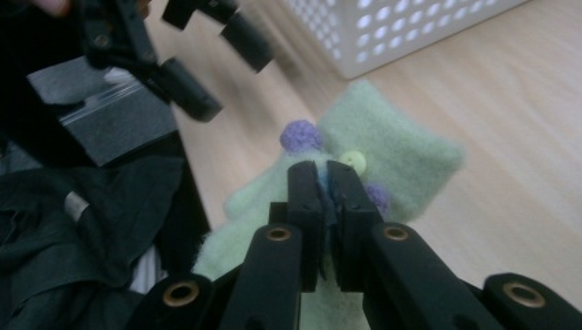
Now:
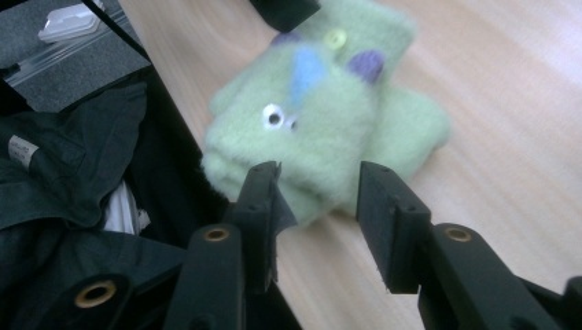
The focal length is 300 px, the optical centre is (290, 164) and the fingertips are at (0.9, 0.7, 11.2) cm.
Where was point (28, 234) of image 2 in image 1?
[68, 294]
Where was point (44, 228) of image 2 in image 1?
[81, 287]
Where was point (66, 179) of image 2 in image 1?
[106, 236]
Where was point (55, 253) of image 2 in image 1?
[87, 309]
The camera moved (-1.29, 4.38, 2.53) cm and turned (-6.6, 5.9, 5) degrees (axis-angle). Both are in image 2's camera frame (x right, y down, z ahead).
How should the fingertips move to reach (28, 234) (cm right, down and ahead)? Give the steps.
Same point in image 1: (68, 294)
Lens distortion: small
Corrected for the turn = (68, 294) rotated by (6.6, -5.9, -5) degrees = (40, 284)
Shift in y = 284 - 234 = 50 px
Pixels from centre = 284 - 164 = 120 px
Depth = (focal length * move down - pixels from centre * move ahead) / shift = (300 * 4.38 - 120 * 2.53) / 50 = (1314 - 303.6) / 50 = 1010.4 / 50 = 20.2 cm
Right of the camera: about -17.9 cm
Down from the camera: about 4.7 cm
Offset = (right, down, depth) - fingertips = (-17.9, 4.7, 20.2) - (0.9, 0.7, 11.2) = (-18.8, 4.0, 9.0) cm
Between the fingers? no
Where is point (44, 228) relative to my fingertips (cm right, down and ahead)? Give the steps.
Same point in image 1: (81, 287)
Lens distortion: small
Corrected for the turn = (81, 287) rotated by (6.6, -5.9, -5) degrees = (53, 276)
Shift in y = 276 - 228 = 48 px
Pixels from centre = 276 - 164 = 112 px
Depth = (focal length * move down - pixels from centre * move ahead) / shift = (300 * 4.38 - 112 * 2.53) / 48 = (1314 - 283.36) / 48 = 1030.64 / 48 = 21.5 cm
Right of the camera: about -17.9 cm
Down from the camera: about 4.6 cm
Offset = (right, down, depth) - fingertips = (-17.9, 4.6, 21.5) - (0.9, 0.7, 11.2) = (-18.8, 3.9, 10.3) cm
Between the fingers? no
